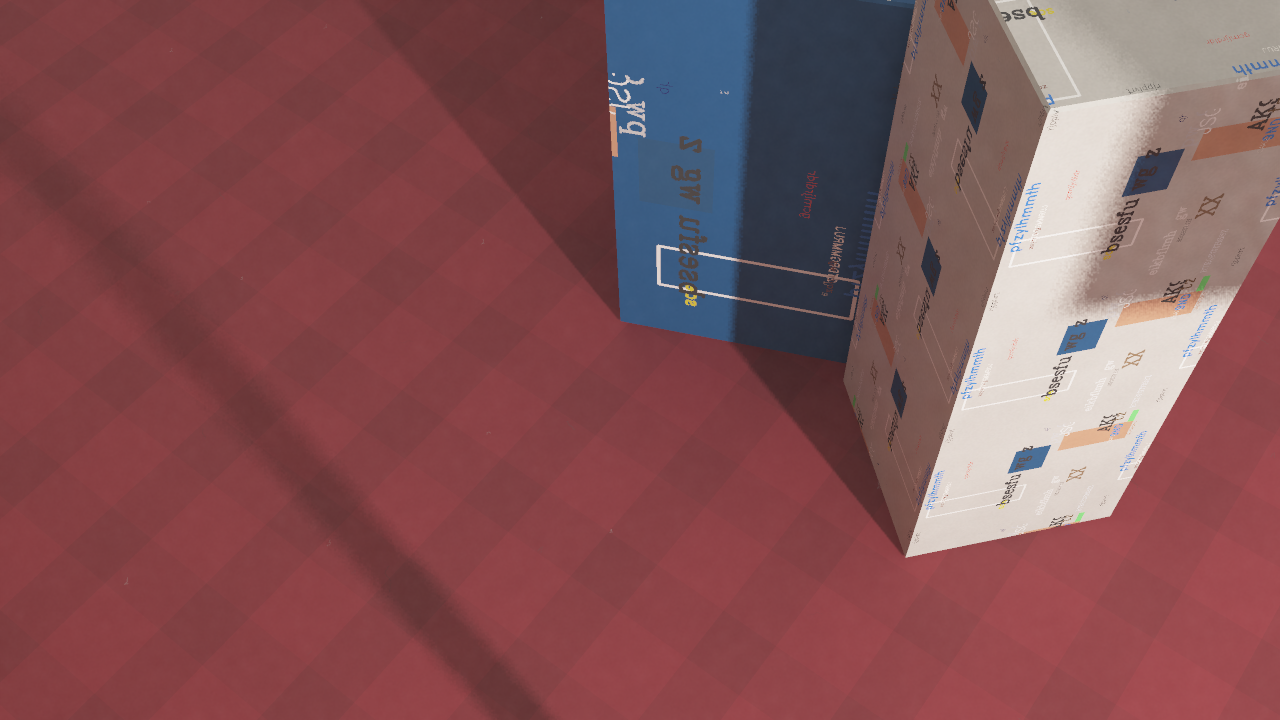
1. So how far away from us is the spot at pixel x=757, y=229 in this picture? Measure in inches. Leave out the unit.
17.2
2. How far apart are the spot at pixel x=828, y=339 and the spot at pixel x=216, y=502 in real space, point to point? Measure in inches. Leave out the unit.
8.5
3. The spot at pixel x=406, y=81 vs the spot at pixel x=216, y=502: how much deeper into the scene is the first? Measure in inches. Leave out the unit.
4.3
4. How much distance separates the camera from the spot at pixel x=927, y=57? Measure in inches. Leave out the unit.
13.3
5. Using depth, how far is the spot at pixel x=296, y=527 from the spot at pixel x=757, y=229? Measure in inches. Leave out the unit.
7.1
6. Tell me the distance from the camera to the spot at pixel x=828, y=339. Measure in inches. Leave out the unit.
18.7
7. In this picture, how far from the camera is the spot at pixel x=296, y=527? Measure in inches. Leave out the unit.
17.9
